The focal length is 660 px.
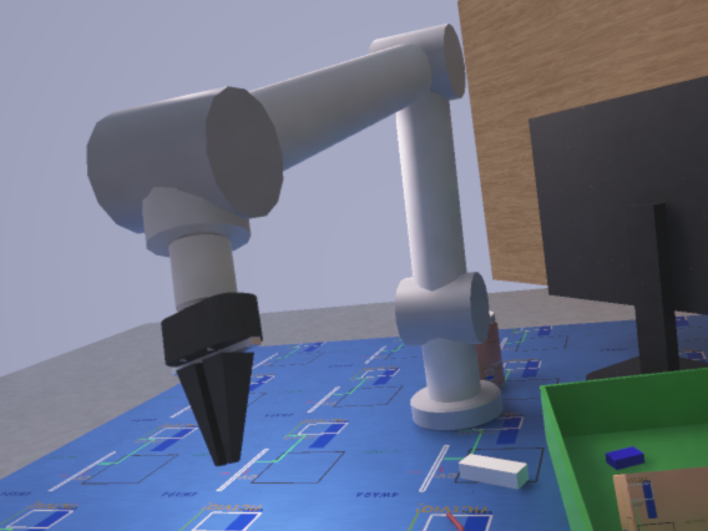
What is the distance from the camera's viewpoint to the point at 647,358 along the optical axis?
3.223 feet

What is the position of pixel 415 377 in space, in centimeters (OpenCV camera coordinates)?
(11.7, 21.1, 123.9)

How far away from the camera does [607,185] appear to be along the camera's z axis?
1.031m

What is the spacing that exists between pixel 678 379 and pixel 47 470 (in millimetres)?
945

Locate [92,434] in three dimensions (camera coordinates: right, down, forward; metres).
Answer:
(-0.463, 0.302, 1.225)

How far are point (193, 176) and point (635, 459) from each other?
57.7 cm

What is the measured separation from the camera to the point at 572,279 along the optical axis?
1148mm

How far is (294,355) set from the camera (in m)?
1.570

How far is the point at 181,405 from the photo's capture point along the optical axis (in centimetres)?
131.3

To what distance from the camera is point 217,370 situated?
0.496 meters

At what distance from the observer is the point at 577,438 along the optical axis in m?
0.837

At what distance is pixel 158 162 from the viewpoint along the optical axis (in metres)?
0.515

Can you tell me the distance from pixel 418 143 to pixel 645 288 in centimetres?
40.5

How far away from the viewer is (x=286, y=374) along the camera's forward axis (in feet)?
4.640

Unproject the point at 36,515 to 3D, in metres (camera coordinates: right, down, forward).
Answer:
(-0.416, 0.330, 0.911)
